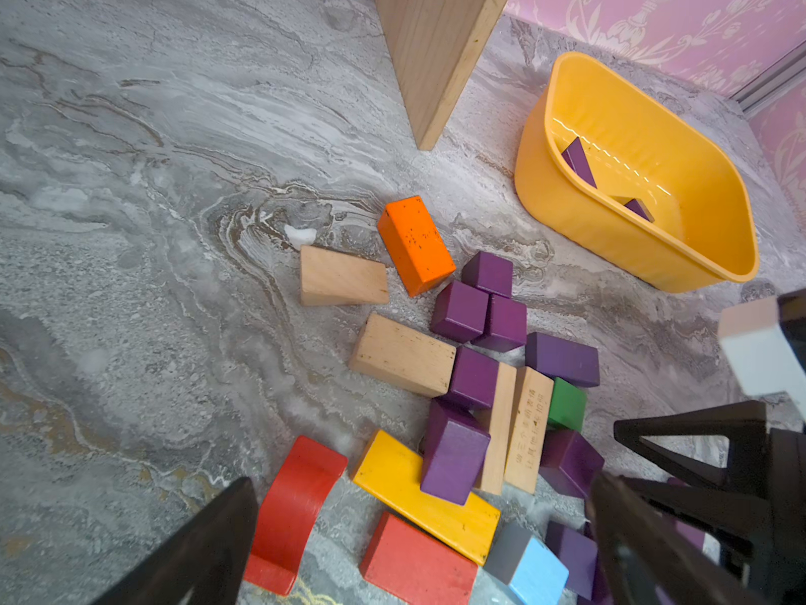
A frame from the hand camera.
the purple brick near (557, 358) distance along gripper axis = 15.3 centimetres
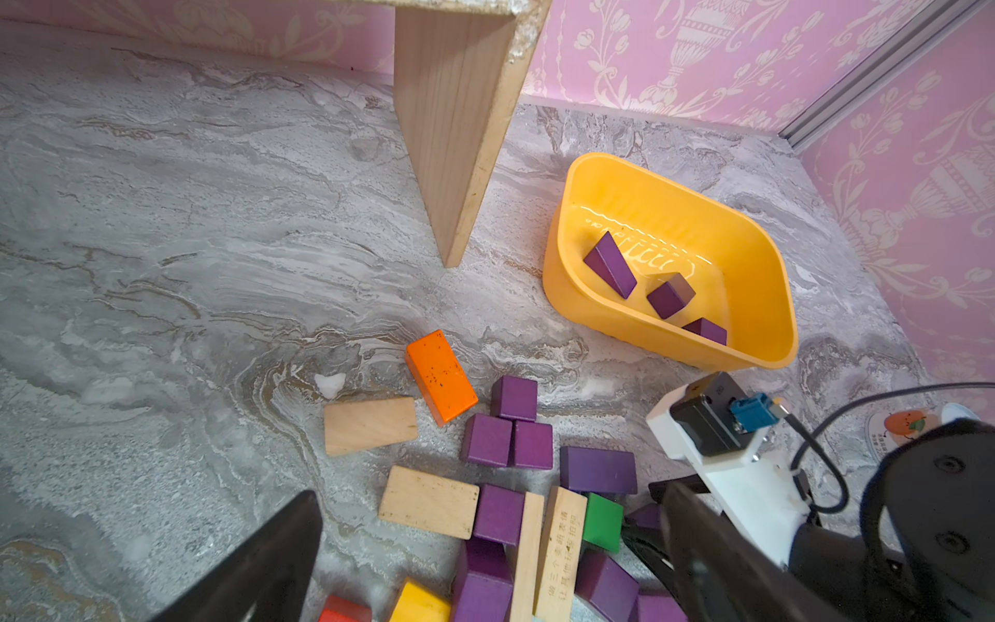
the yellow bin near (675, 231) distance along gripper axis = 32.9 centimetres
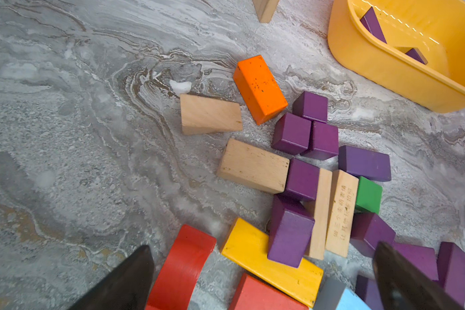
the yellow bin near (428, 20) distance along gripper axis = 33.5 centimetres
